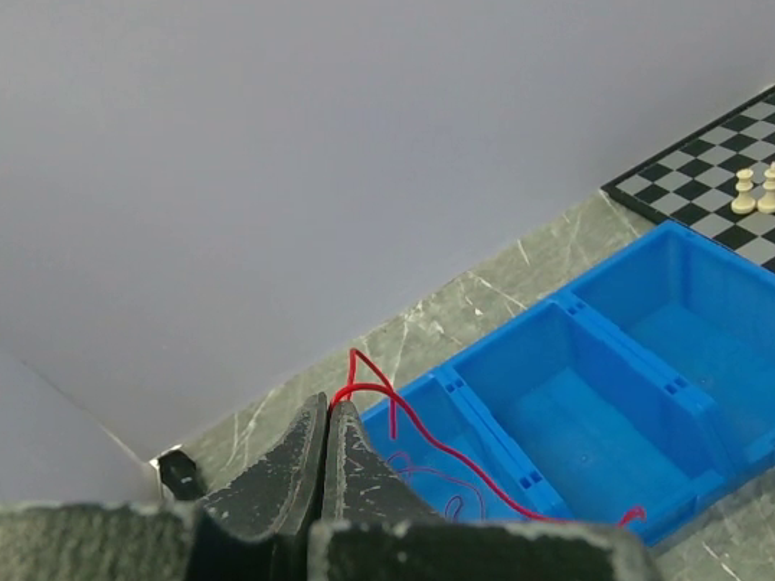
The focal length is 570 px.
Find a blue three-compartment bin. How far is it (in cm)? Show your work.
Pixel: (654, 382)
Edge pixels: (570, 283), (710, 504)
Span in pixels = sqrt((710 - 570)^2 + (504 - 283)^2) = 262 px
Physical span ≈ 25.1 cm
Depth = focal length * physical span / span in pixels = 570 * 25.1 / 262 = 54.6 cm
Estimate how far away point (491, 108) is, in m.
0.740
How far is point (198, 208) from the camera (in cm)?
69.1
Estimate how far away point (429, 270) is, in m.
0.853
